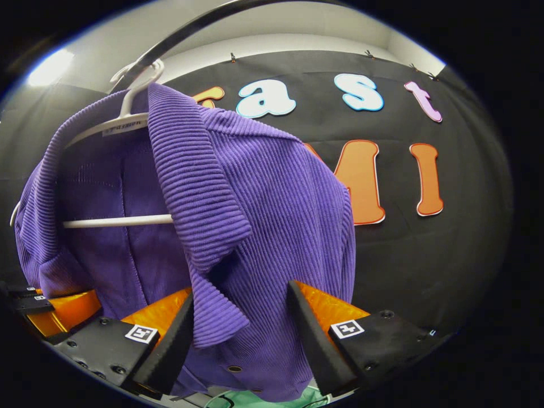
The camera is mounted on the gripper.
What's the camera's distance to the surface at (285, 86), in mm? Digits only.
642
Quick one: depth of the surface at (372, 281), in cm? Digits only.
58.2
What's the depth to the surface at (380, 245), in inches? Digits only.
22.9
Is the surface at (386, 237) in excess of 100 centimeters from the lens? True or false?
False.
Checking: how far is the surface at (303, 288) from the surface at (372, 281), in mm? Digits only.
657
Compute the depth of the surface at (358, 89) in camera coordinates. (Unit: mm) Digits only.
584
